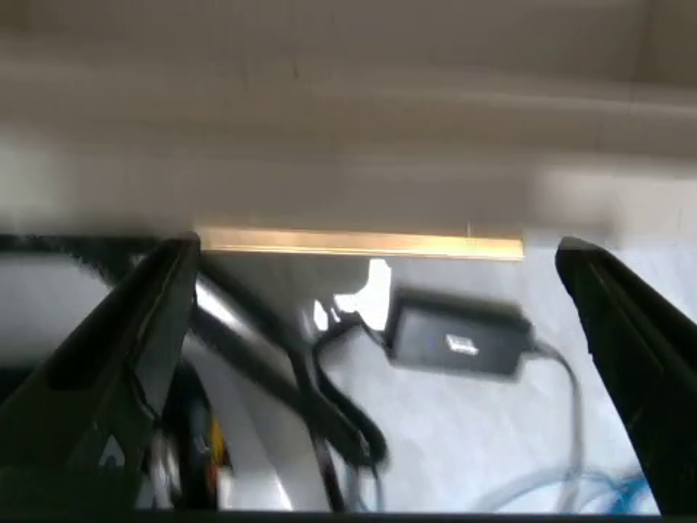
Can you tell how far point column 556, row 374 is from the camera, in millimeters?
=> roughly 696 mm
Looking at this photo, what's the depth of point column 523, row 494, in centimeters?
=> roughly 77.1 cm
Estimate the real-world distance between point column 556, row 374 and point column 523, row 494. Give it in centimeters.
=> roughly 22.9 cm
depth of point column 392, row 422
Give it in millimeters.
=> roughly 700 mm
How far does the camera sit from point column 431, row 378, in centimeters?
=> roughly 68.4 cm
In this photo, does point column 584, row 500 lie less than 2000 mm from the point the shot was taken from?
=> yes
